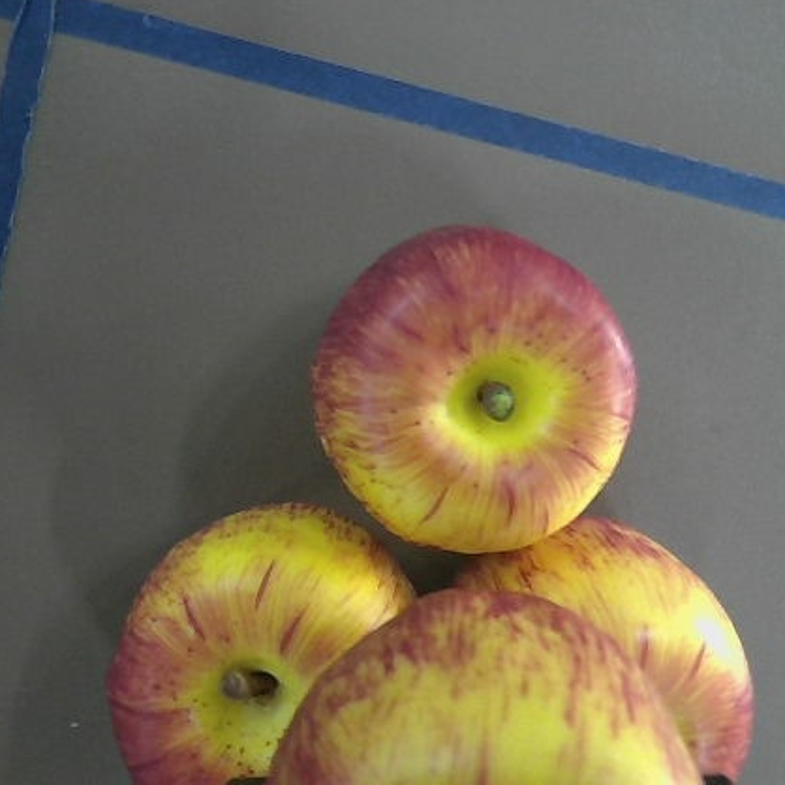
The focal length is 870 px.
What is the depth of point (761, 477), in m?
0.242
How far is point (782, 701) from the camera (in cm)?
24.8
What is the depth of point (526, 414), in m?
0.176
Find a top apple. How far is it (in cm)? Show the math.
Position in the image: (474, 370)
Edges: (361, 277), (587, 503)
Apparent size = sqrt((587 - 361)**2 + (503 - 277)**2) = 320 px
Real size ~ 6.5 cm
Distance from the camera = focal length * real size / apparent size = 870 * 6.5 / 320 = 17.7 cm
